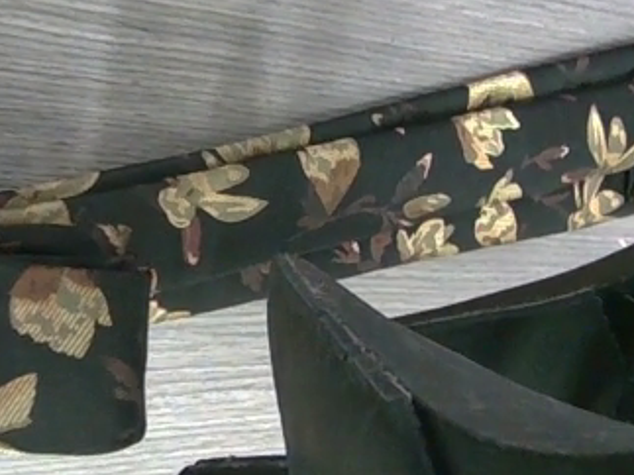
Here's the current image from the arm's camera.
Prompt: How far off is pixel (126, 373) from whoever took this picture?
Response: 175 millimetres

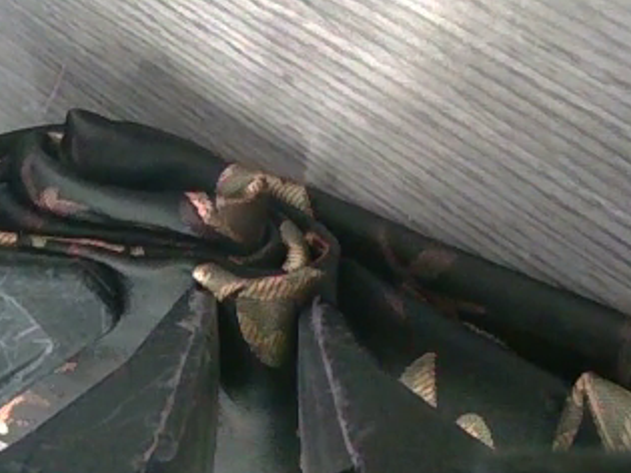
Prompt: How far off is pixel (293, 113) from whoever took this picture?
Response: 147 millimetres

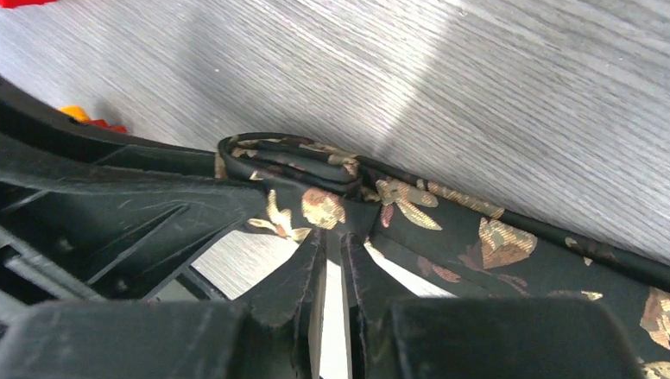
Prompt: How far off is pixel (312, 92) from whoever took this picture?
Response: 174 millimetres

